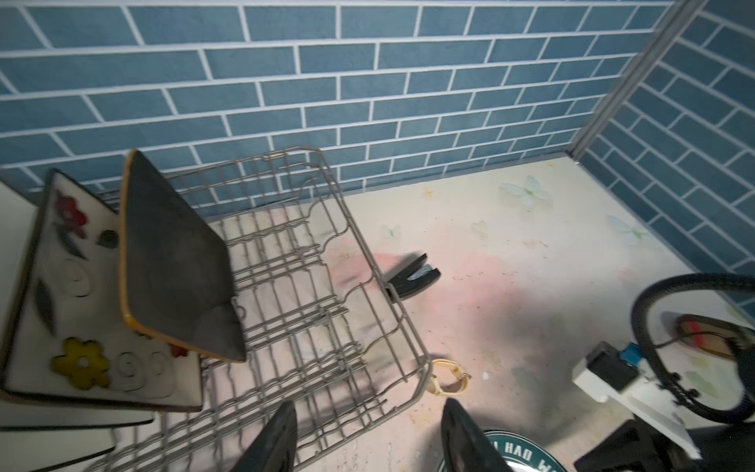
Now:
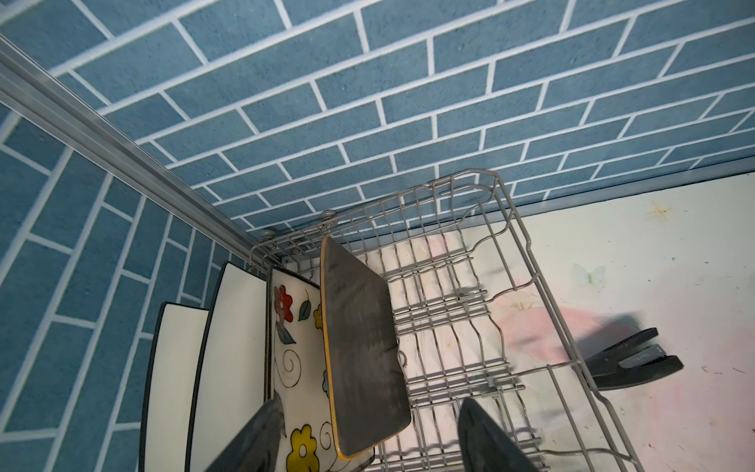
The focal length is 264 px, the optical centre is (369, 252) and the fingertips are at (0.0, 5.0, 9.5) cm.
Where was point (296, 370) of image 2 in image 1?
[84, 284]
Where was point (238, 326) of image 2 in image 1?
out of view
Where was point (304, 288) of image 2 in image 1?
[108, 215]
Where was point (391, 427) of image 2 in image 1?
[214, 347]
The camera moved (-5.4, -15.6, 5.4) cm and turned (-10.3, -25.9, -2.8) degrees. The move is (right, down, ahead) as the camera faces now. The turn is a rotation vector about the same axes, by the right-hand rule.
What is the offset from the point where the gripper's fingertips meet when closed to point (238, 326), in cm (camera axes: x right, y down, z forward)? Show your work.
In image 1: out of view, so can't triangulate
Depth by eye ≈ 31.3 cm
Right of the camera ≈ -15.5 cm
Down from the camera ≈ 8.2 cm
Offset = (right, down, depth) − fingertips = (-15.5, 8.2, 31.3) − (0.0, 5.0, 9.5) = (-15.5, 3.2, 21.8) cm
Is that point where the fingertips would close? no
